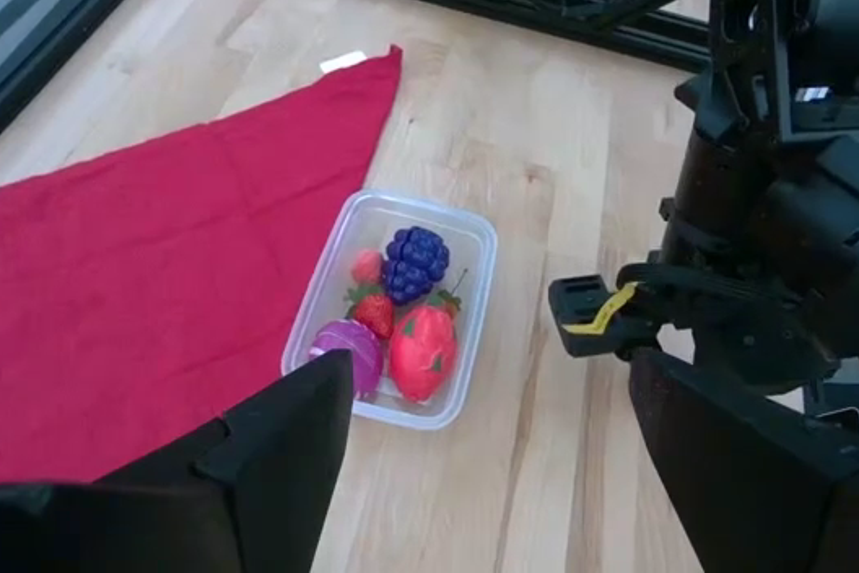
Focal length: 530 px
Camera view: the ball at 344,334 left or right of the gripper?
Options: right | left
=> left
Align with the strawberry at 373,306: left or right?
Options: left | right
=> left
If we only count the gripper's forward direction, how far is the strawberry at 373,306 from the fingertips?
Options: 63.3 cm | 40.8 cm | 26.3 cm
=> 26.3 cm
